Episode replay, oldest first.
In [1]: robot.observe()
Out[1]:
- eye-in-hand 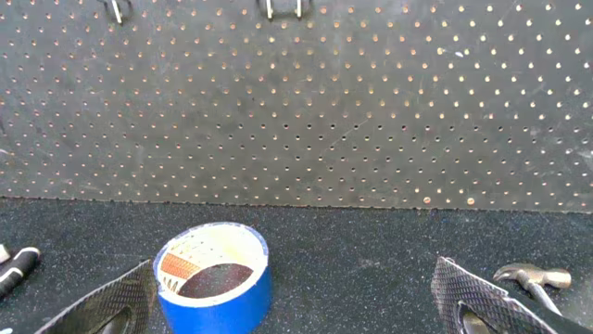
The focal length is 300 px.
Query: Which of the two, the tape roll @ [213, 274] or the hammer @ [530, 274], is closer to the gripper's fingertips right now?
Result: the tape roll
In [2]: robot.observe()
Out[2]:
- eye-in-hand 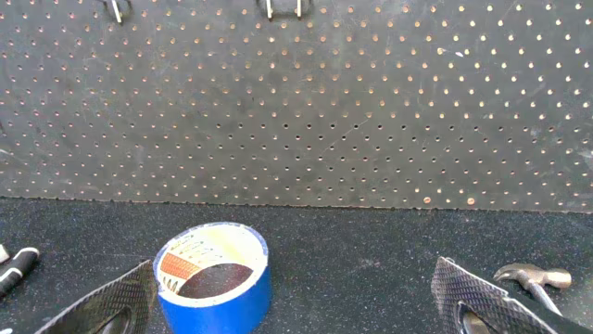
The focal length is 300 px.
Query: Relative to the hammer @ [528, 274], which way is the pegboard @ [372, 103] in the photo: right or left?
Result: left
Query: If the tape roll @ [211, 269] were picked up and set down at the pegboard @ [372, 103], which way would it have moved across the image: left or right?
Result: right
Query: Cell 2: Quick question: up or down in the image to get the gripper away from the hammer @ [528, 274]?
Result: up
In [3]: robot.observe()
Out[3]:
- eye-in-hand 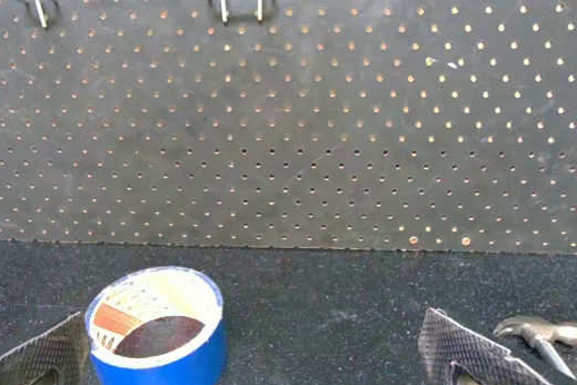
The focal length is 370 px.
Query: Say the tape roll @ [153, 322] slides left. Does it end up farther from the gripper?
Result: yes
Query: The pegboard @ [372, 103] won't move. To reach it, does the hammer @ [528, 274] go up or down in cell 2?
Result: up
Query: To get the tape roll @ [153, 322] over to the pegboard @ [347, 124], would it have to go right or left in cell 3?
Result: right
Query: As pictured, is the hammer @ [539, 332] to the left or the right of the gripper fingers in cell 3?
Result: right
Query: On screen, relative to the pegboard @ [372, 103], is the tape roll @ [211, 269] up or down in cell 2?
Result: down
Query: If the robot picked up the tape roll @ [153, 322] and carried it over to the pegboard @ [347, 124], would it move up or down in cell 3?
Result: up
